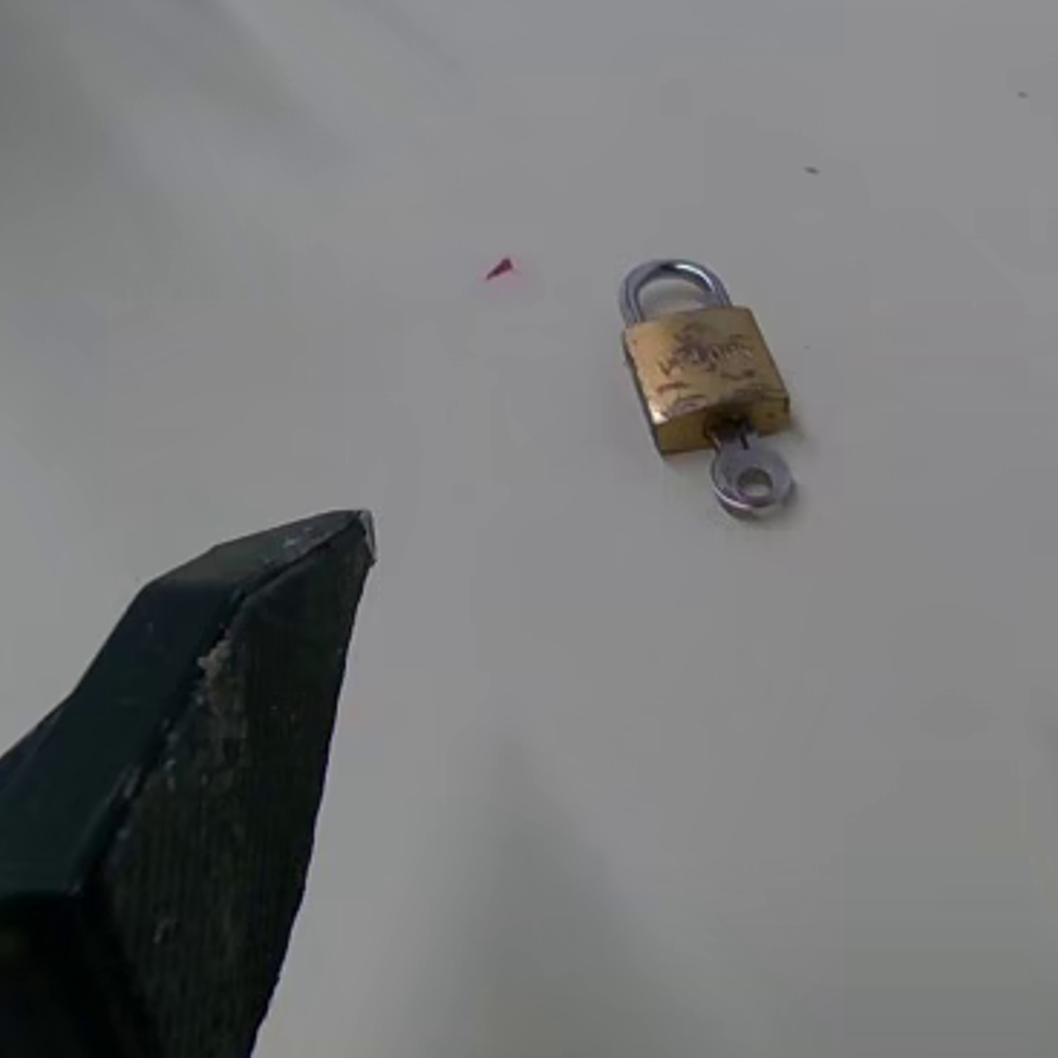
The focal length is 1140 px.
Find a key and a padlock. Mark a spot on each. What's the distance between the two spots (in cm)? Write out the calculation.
Key: pixel (750, 477), depth ~ 18.9 cm
Padlock: pixel (704, 373), depth ~ 19.2 cm
Gap across the image ~ 1.9 cm
Depth gap = 19.2 - 18.9 = 0.3 cm
Distance = sqrt(gap across the image**2 + depth gap**2) = sqrt(1.9**2 + 0.3**2) = 1.9 cm
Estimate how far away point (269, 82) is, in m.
0.262
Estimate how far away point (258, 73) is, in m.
0.265
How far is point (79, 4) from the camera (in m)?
0.285
